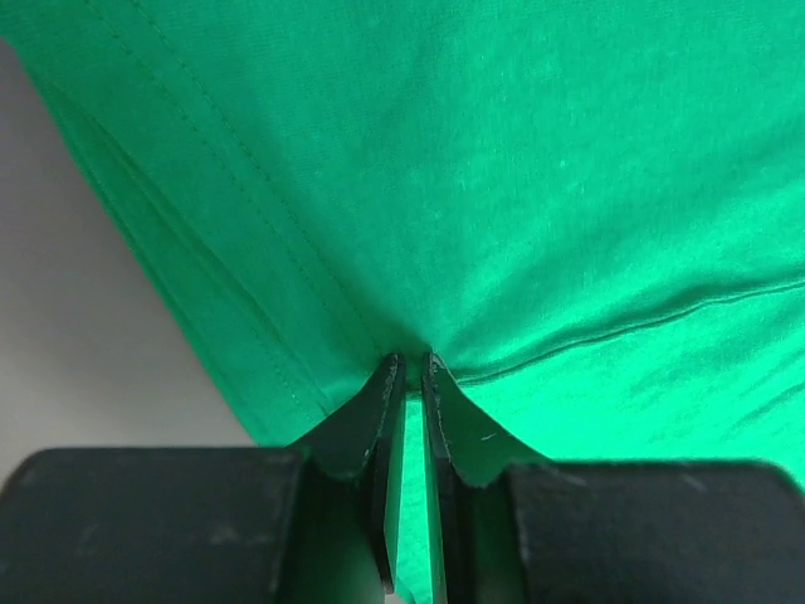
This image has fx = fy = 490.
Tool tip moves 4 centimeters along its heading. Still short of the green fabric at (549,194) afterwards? No
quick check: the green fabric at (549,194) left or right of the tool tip Right
